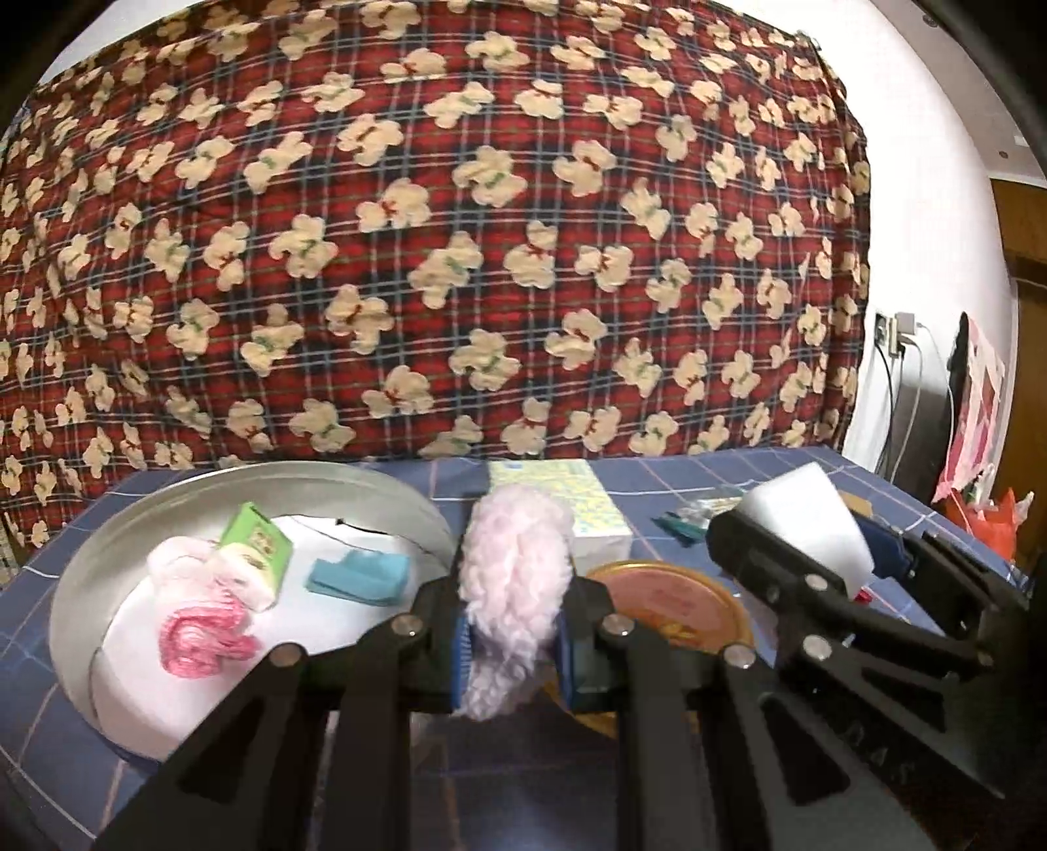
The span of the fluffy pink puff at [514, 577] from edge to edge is 2.3 cm.
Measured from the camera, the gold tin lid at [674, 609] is 17.7 cm away.
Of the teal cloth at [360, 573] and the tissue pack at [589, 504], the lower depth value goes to the teal cloth.
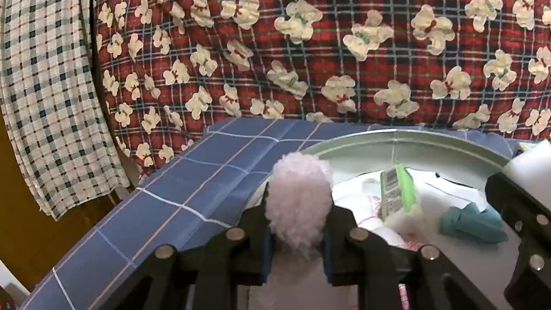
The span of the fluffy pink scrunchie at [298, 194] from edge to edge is 2.7 cm.
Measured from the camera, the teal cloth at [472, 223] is 14.8 cm away.
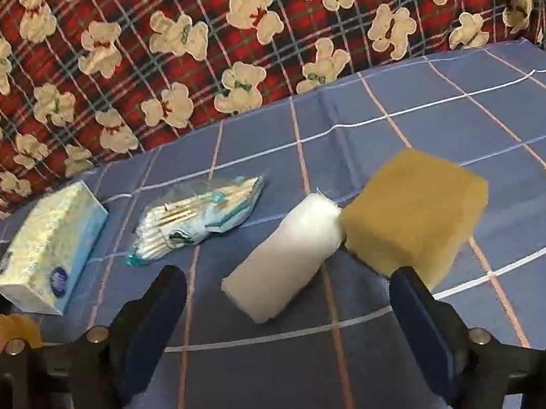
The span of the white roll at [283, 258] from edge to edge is 3.3 cm.
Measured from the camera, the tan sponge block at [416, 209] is 14.1 cm away.
